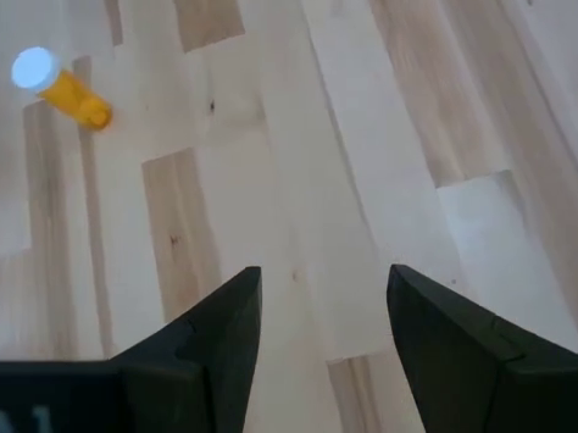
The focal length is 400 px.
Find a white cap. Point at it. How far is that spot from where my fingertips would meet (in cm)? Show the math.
Where the fingertips would meet: pixel (328, 283), depth ≈ 10.9 cm
White cap: pixel (35, 67), depth ≈ 22.4 cm
Ahead = object depth − fingertip depth = 22.4 − 10.9 = 11.5 cm
Right of the fingertips ≈ -15.5 cm
Down from the fingertips ≈ -10.3 cm
Distance = √(ahead² + right² + down²) = √(11.5² + (-15.5)² + (-10.3)²) = 21.9 cm
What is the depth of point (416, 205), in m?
0.230
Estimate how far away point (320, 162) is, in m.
0.246
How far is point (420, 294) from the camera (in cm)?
8.5
